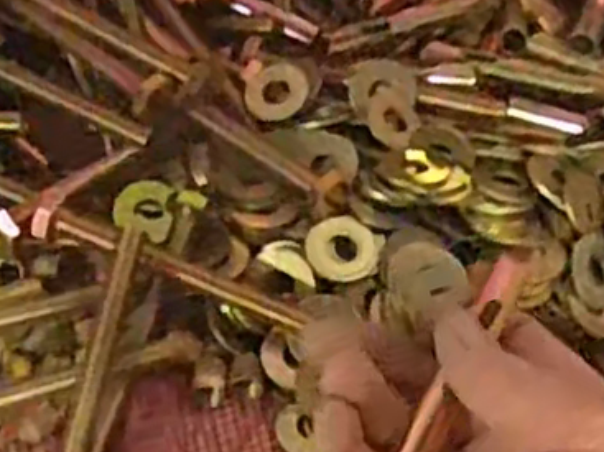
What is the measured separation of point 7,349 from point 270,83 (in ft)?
0.460

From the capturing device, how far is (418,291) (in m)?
0.346

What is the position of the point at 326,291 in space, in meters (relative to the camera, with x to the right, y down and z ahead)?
(0.008, 0.022, 0.345)

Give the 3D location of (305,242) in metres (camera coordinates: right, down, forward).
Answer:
(0.001, 0.006, 0.350)

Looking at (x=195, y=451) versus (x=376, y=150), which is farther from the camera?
(x=376, y=150)

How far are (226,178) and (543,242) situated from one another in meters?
0.113

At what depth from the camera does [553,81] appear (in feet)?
1.351

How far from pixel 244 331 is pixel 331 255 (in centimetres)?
3.9

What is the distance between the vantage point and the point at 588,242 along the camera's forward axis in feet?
1.156

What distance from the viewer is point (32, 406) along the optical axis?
0.331 metres

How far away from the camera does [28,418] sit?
329 mm

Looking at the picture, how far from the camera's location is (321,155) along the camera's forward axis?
0.370 meters

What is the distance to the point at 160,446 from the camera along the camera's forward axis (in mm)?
325

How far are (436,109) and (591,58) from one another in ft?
0.240

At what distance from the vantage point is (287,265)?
1.139 ft

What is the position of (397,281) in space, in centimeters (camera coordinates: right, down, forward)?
(3.2, 1.9, 34.7)

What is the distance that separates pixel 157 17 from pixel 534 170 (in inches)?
6.19

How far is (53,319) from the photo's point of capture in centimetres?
34.4

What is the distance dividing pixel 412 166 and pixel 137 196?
0.329ft
